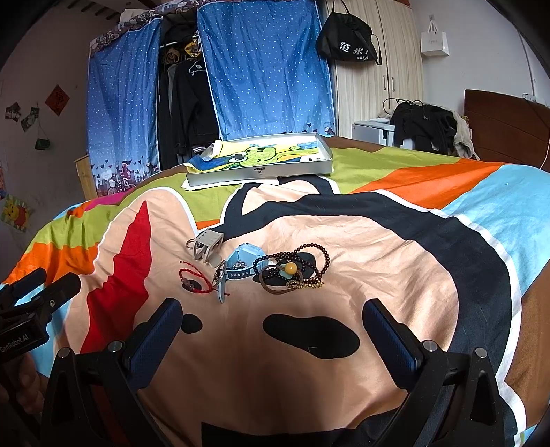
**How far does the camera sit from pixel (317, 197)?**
427 millimeters

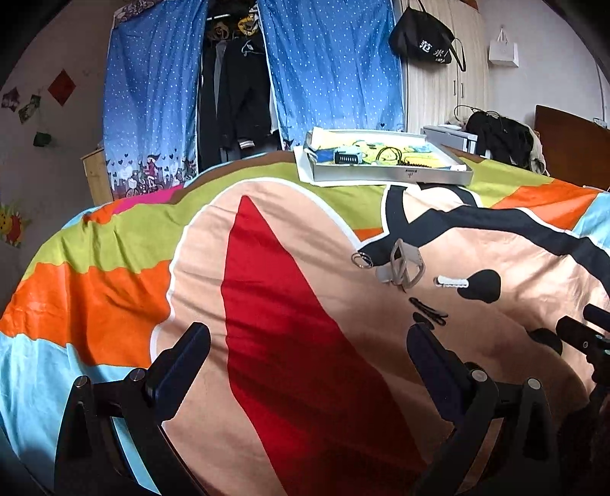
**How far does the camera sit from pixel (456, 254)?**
307 millimeters

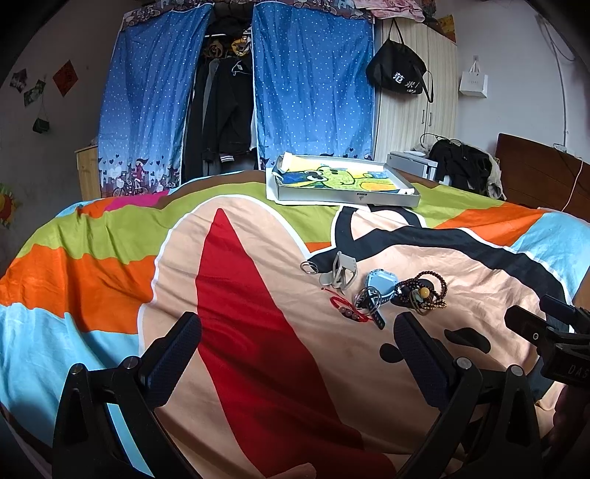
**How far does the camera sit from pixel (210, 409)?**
152 millimeters

